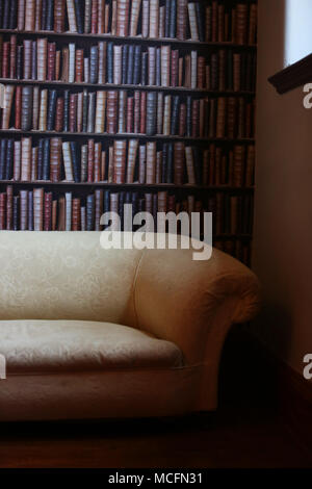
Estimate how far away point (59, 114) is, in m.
3.48
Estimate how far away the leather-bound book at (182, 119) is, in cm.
354.1
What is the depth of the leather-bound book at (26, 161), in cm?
348.4
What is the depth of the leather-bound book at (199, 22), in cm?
351.4
